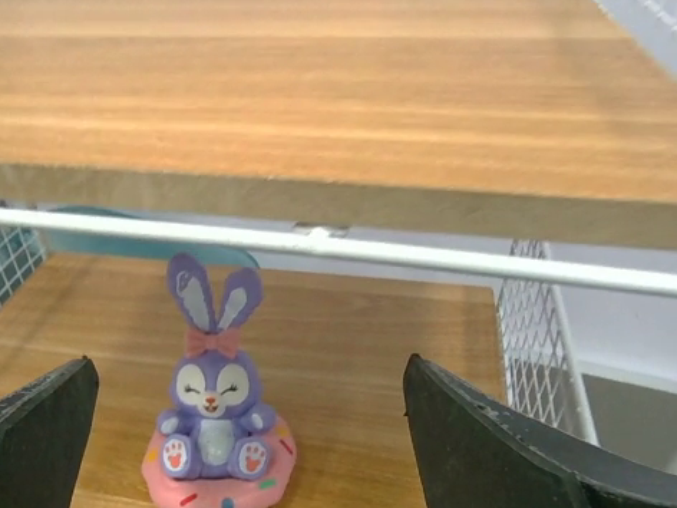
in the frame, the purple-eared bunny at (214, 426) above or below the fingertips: below
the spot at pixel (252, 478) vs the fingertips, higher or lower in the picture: lower
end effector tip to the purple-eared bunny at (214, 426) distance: 8 centimeters
